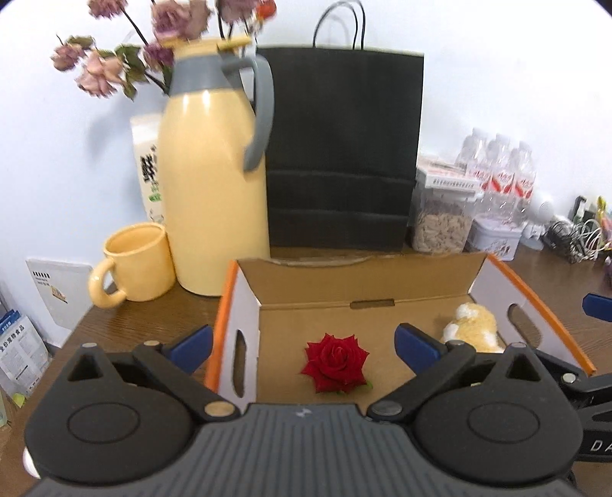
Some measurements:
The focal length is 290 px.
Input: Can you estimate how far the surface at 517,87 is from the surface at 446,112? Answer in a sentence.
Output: The surface at 517,87 lies at a distance from the surface at 446,112 of about 20.2 cm.
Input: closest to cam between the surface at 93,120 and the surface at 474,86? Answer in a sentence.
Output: Looking at the surface at 93,120 and the surface at 474,86, the camera sits closer to the surface at 474,86.
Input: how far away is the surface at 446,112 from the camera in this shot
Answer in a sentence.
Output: From the viewpoint of this photo, the surface at 446,112 is 45.6 cm away.
